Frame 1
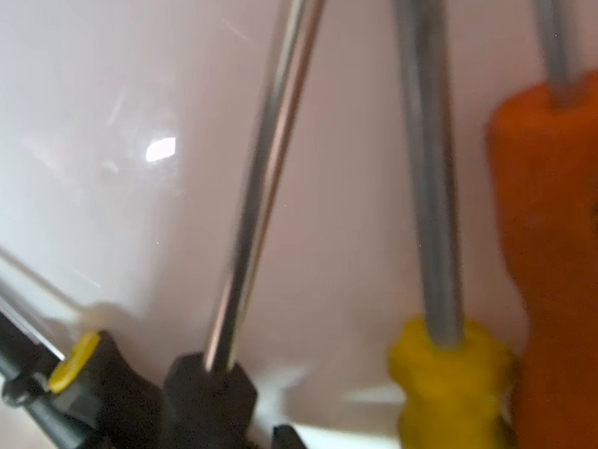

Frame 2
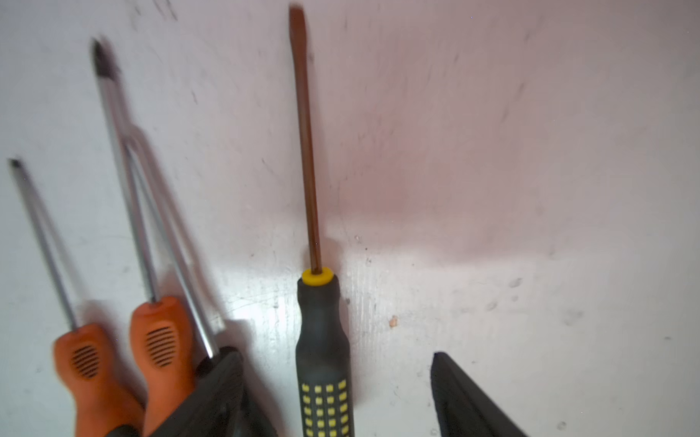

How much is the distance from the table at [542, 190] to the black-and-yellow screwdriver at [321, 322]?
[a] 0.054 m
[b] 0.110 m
[b] 0.110 m
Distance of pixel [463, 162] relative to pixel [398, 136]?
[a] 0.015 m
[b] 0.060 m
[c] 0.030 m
[c] 0.030 m
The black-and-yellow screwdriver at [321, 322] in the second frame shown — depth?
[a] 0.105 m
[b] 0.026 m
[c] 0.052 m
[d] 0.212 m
[a] 0.105 m
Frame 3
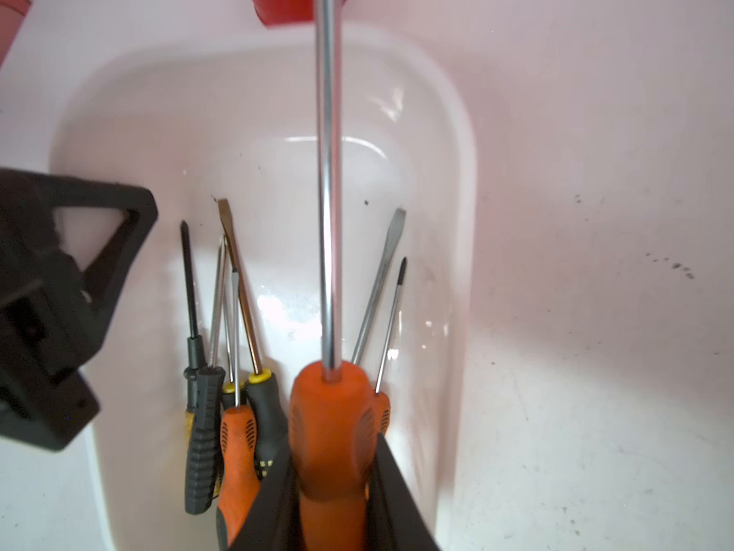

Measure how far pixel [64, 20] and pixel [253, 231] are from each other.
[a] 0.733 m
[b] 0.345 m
[b] 0.345 m
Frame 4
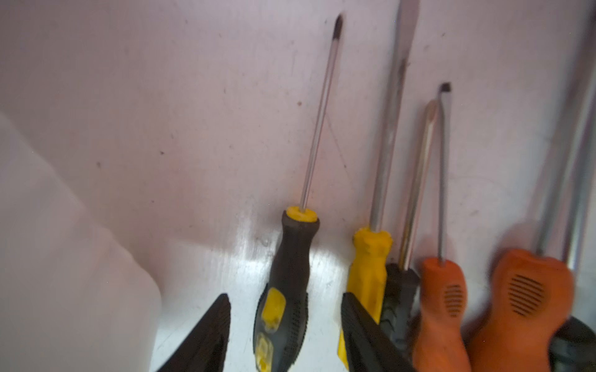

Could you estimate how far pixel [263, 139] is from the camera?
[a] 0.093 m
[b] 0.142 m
[a] 0.093 m
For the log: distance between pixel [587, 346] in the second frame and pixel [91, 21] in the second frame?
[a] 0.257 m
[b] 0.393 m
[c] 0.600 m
[a] 0.257 m
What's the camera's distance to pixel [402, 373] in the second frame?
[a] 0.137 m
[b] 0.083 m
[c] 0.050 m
[a] 0.137 m
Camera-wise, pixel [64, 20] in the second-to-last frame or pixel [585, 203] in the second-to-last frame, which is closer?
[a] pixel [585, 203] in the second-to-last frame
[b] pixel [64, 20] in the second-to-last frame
[a] pixel [585, 203] in the second-to-last frame
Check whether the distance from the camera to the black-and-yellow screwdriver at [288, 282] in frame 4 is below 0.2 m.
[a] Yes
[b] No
[a] Yes
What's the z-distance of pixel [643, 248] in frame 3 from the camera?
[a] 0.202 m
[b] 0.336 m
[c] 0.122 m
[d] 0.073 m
[a] 0.202 m
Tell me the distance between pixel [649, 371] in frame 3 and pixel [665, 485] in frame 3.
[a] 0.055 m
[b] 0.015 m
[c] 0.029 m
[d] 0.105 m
[a] 0.055 m
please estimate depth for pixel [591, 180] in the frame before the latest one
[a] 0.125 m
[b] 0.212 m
[b] 0.212 m
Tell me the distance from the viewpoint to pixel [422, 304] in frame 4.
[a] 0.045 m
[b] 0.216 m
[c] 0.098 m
[c] 0.098 m
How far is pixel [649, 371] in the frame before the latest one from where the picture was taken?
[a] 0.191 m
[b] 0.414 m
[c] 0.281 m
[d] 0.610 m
[a] 0.191 m
